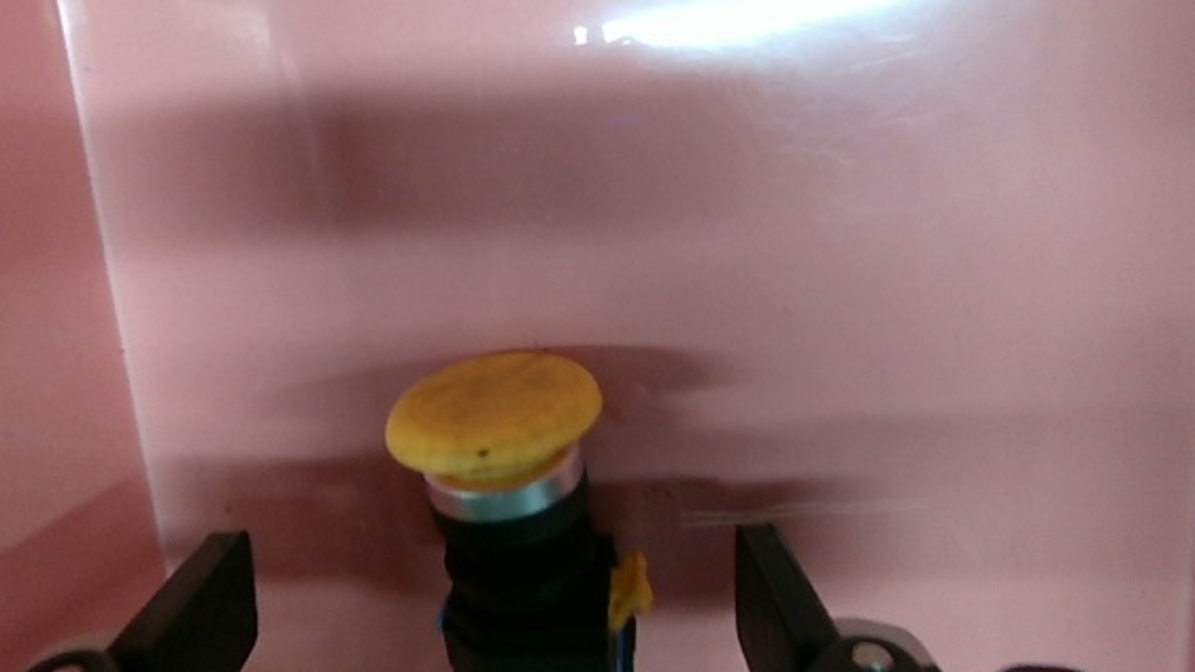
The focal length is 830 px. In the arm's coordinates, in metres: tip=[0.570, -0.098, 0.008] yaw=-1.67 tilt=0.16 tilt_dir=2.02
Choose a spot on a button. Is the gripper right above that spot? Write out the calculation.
Button: pixel (515, 560)
Where the gripper would land: (497, 556)
Offset right in the image: about 0.005 m
Offset up in the image: about 0.008 m
Image right, in the arm's axes = (cos(yaw), sin(yaw)) = (cos(-1.67), sin(-1.67)) = (-0.099, -0.995)
Image up, in the arm's axes = (-sin(yaw), cos(yaw)) = (0.995, -0.099)
Move = offset right * image right + offset up * image up = 0.005 * (-0.099, -0.995) + 0.008 * (0.995, -0.099) = (0.007, -0.006) m
Goal = tip + move = (0.570, -0.098) + (0.007, -0.006) = (0.577, -0.104) m
Length of the move = sqrt(0.007^2 + (-0.006)^2) = 0.009 m
Lined up (within 0.02 m)? 0.009 < 0.02, so yes
